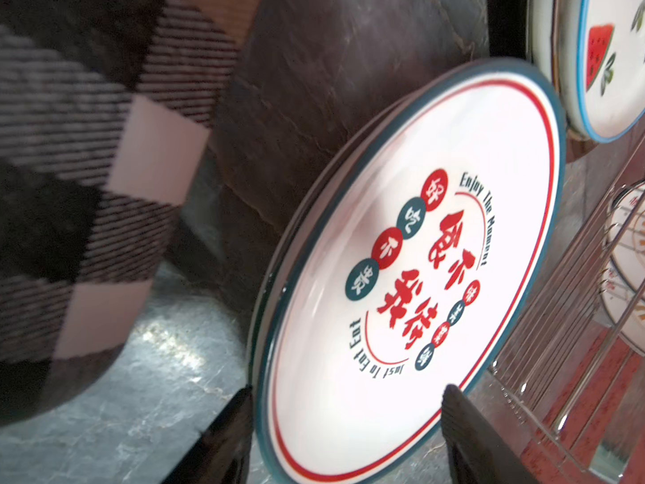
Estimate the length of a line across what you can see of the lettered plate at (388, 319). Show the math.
Real size ~ 17.8 cm
Edges: (265, 461), (551, 90)
Size in pixels = sqrt((551 - 265)**2 + (461 - 90)**2) = 468 px
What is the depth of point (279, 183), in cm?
11.2
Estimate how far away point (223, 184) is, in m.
0.100
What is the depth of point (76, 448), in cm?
10.1
